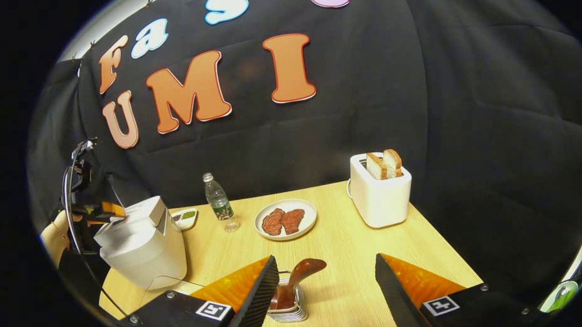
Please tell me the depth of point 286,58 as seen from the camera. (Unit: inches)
Maybe 24 in.
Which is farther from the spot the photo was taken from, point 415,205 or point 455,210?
That's point 415,205.
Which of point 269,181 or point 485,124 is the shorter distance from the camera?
It's point 485,124.
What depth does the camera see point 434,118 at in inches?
It's 25 in away.
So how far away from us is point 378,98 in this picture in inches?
The depth is 26 in.
